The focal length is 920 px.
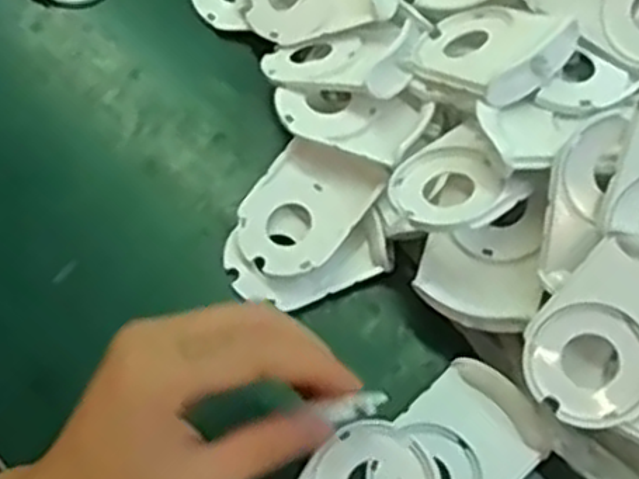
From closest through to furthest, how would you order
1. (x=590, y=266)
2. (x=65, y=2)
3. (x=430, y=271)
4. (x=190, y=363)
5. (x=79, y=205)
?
(x=190, y=363), (x=590, y=266), (x=430, y=271), (x=79, y=205), (x=65, y=2)

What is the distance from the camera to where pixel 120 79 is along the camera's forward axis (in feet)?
1.686

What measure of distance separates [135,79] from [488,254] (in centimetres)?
22.4

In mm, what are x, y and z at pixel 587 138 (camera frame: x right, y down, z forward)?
(113, -43, 387)

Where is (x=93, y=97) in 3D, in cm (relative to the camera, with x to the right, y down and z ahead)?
(-12.7, -7.9, 50.8)

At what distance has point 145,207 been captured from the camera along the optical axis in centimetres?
48.1

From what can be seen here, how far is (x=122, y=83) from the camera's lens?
0.513 m

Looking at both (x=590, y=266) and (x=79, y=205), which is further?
(x=79, y=205)

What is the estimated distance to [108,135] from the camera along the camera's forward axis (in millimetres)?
496

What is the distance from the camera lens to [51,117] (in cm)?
50.2

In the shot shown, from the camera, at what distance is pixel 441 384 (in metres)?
0.444

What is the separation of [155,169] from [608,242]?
239 millimetres

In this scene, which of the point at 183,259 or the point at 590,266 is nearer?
the point at 590,266

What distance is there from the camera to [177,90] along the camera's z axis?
51.2 centimetres

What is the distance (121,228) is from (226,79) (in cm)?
10.6

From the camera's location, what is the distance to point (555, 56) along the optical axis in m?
0.421

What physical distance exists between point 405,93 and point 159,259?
0.498 ft

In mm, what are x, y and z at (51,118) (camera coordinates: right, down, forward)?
(-148, -67, 501)

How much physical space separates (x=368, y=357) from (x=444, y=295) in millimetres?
52

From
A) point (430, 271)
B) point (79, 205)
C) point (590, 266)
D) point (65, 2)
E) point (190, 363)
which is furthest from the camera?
point (65, 2)

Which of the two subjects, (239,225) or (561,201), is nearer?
(561,201)

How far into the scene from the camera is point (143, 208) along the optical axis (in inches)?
18.94

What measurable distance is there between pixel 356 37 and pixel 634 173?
172mm
